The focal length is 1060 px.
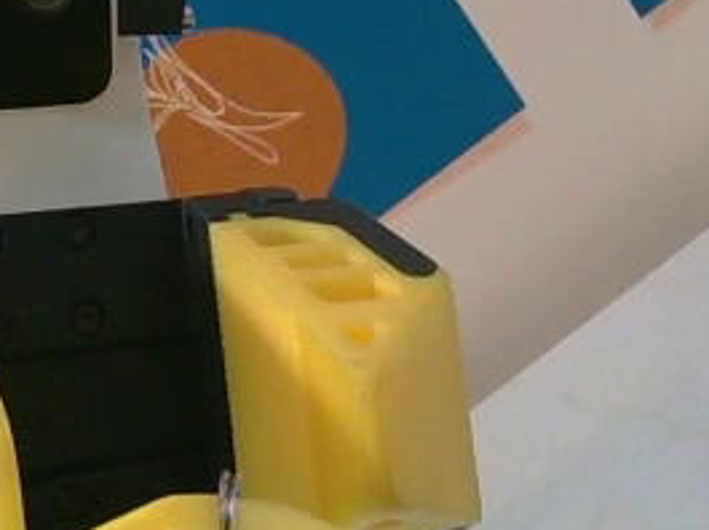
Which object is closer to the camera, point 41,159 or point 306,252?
point 306,252

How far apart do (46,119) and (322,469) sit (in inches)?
3.42

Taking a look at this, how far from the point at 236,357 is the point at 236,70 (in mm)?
592

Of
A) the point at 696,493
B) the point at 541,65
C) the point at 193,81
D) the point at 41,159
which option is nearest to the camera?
the point at 41,159

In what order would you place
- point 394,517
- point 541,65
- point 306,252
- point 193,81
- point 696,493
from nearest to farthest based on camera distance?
1. point 394,517
2. point 306,252
3. point 696,493
4. point 193,81
5. point 541,65

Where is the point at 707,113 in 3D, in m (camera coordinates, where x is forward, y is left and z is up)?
(0.825, -0.264, 0.116)

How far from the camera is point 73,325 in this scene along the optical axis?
175 millimetres

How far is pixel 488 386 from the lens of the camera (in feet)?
2.717

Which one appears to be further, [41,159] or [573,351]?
[573,351]

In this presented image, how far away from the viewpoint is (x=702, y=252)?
74.7cm

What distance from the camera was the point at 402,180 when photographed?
2.533ft

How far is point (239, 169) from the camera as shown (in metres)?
0.738

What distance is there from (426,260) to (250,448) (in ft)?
0.121

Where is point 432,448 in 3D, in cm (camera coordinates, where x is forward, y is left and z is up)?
(12.5, -0.9, -2.1)

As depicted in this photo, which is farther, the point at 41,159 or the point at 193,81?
the point at 193,81

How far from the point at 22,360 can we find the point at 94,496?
0.085 feet

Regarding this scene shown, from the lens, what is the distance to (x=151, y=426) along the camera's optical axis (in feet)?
0.594

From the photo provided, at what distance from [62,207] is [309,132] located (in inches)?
22.43

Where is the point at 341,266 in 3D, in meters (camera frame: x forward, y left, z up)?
(0.155, 0.002, 0.000)

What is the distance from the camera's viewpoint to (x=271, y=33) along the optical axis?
0.724 metres

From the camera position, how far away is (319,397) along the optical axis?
5.02 inches

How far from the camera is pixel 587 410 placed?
0.677 meters

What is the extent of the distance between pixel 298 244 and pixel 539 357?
0.615 metres
